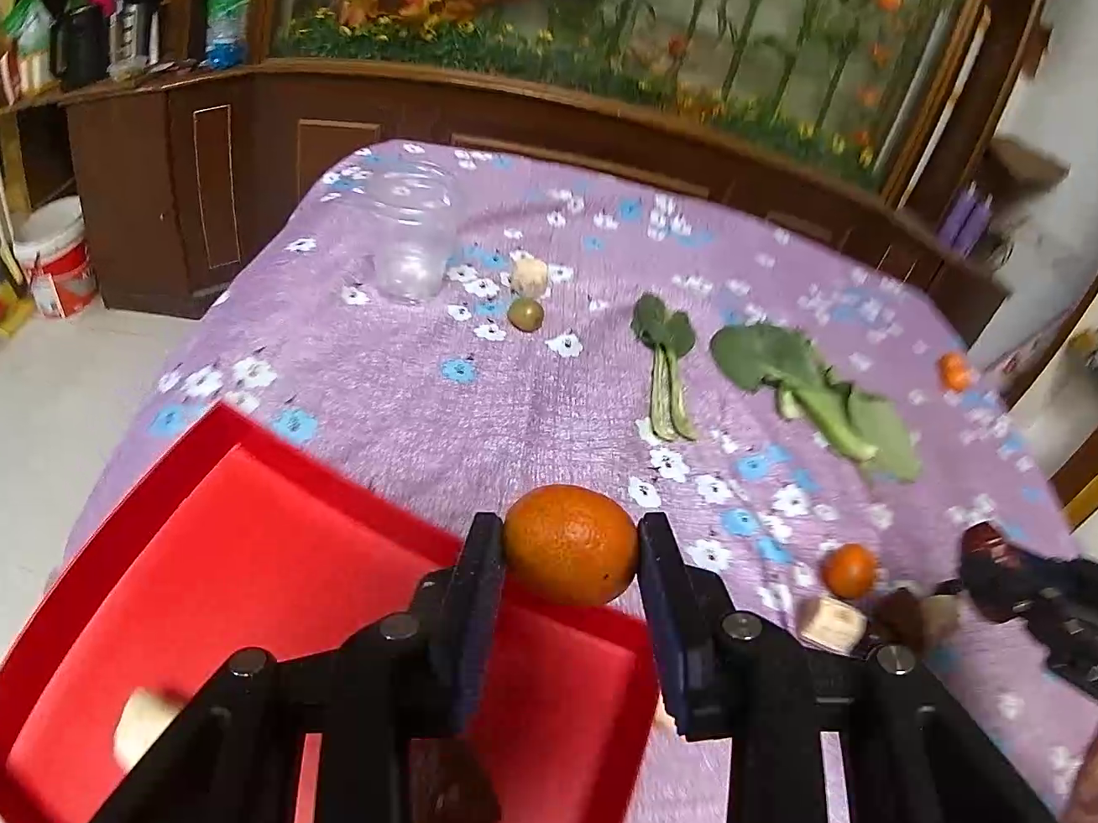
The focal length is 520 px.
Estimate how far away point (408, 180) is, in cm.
32.4
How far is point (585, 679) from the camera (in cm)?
20.5
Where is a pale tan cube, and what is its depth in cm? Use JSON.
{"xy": [831, 622], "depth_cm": 22.7}
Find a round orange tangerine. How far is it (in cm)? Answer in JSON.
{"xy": [571, 556], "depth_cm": 10.7}
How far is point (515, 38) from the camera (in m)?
1.04
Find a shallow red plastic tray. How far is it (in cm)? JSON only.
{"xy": [177, 498], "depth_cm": 19.0}
